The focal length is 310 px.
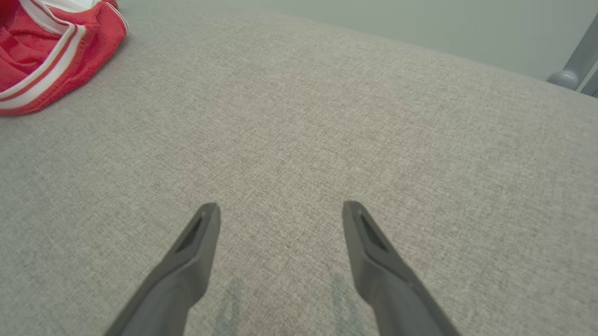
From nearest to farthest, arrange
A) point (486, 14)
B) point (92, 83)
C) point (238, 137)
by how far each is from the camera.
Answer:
point (238, 137) < point (92, 83) < point (486, 14)

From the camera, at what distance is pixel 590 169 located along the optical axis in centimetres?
18.7

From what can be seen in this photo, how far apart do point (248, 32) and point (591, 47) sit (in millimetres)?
498

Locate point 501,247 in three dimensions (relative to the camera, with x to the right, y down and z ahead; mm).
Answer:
(95, 37, 151)

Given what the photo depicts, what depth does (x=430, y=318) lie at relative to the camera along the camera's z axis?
6.6 cm

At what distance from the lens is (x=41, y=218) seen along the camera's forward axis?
17.1 centimetres

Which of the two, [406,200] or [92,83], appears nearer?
[406,200]

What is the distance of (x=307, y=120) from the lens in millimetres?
217

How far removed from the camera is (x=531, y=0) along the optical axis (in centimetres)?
48.0

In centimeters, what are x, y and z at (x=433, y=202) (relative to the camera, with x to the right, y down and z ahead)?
(7.1, 1.8, 16.9)

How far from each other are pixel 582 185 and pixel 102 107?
0.327 m

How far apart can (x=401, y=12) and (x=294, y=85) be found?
44.6cm

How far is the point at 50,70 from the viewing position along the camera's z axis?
0.240m

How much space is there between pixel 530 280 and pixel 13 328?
24.6 cm

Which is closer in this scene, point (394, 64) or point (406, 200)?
point (406, 200)

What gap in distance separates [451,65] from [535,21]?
0.337 meters

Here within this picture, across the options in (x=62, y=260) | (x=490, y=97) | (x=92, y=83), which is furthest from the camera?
(x=92, y=83)

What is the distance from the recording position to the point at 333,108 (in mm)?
226

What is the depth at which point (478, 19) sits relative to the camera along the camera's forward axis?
20.95 inches

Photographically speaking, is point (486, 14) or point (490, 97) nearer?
point (490, 97)

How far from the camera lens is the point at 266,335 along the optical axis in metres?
0.126

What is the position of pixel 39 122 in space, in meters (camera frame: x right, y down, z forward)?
(-0.213, -0.039, 0.233)

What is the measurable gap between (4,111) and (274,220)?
0.847ft
